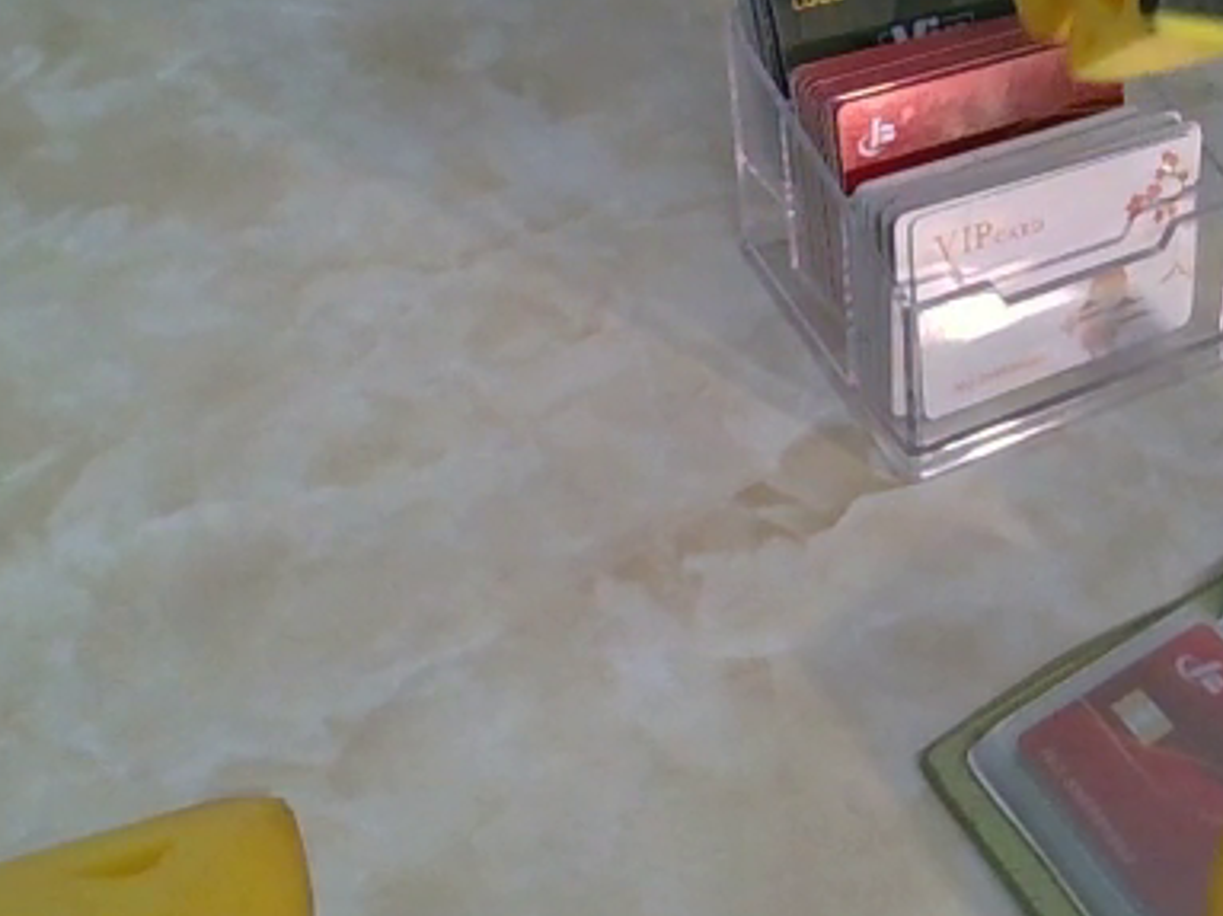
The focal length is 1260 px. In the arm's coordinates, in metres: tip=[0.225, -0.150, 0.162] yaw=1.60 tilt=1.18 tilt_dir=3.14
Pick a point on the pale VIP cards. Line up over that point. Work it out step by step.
Pale VIP cards: at (1036, 260)
Spot straight below the gripper: below the image
Error right in the image ~ 0.078 m
Error up in the image ~ 0.195 m
Image right, in the arm's axes = (cos(yaw), sin(yaw)) = (cos(1.60), sin(1.60)) = (-0.029, 1.000)
Image up, in the arm's axes = (-sin(yaw), cos(yaw)) = (-1.000, -0.029)
Move = error right * image right + error up * image up = 0.078 * (-0.029, 1.000) + 0.195 * (-1.000, -0.029) = (-0.197, 0.072) m
New position = tip + move = (0.225, -0.150) + (-0.197, 0.072) = (0.028, -0.078) m
Distance to move = sqrt((-0.197)**2 + 0.072**2) = 0.210 m
Lined up already (within 0.02 m)? 0.210 >= 0.02, so no
